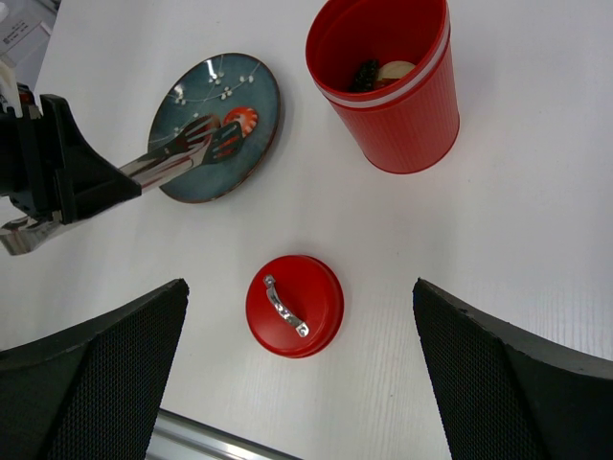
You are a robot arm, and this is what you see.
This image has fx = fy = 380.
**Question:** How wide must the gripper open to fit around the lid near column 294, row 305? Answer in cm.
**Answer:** Looks like 10.8 centimetres.

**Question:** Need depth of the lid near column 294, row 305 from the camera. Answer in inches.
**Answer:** Around 15.2 inches.

